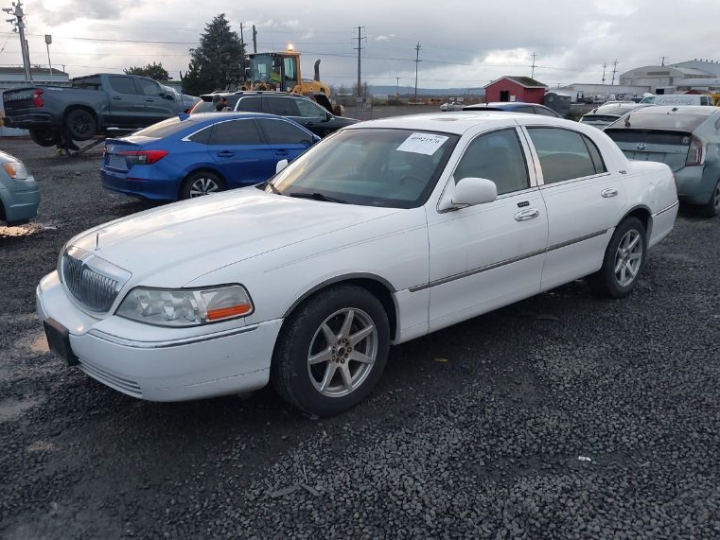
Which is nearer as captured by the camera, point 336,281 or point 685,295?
point 336,281

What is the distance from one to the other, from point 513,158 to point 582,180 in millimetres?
777

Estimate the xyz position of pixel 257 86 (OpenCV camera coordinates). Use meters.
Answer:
(-3.65, -6.56, 21.94)

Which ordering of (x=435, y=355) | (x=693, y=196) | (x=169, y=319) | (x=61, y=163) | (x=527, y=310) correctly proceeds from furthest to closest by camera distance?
(x=61, y=163) → (x=693, y=196) → (x=527, y=310) → (x=435, y=355) → (x=169, y=319)

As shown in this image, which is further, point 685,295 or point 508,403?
point 685,295

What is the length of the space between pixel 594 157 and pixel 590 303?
4.03ft

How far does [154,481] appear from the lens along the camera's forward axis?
2867 mm

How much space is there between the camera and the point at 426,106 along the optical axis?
58777 millimetres

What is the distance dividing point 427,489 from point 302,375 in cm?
83

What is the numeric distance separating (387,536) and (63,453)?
1708 mm

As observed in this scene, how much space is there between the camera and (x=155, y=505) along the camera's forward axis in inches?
107

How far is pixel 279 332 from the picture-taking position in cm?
307

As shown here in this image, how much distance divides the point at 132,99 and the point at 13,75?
41.2 meters

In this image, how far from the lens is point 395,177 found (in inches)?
155

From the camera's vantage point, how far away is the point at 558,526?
2564mm

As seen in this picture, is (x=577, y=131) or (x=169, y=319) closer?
(x=169, y=319)

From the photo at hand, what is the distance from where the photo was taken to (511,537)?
2.50 m

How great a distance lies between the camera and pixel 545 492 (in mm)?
2776

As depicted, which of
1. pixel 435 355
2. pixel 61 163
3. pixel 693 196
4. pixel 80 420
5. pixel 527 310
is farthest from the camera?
pixel 61 163

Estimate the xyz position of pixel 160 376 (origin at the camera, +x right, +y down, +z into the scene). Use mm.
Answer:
(-918, 491, 2835)

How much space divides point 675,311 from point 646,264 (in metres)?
1.56

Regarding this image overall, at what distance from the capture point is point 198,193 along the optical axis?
8.75 meters

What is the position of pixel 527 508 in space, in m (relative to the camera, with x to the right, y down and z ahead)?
(0.72, 1.03, 2.67)
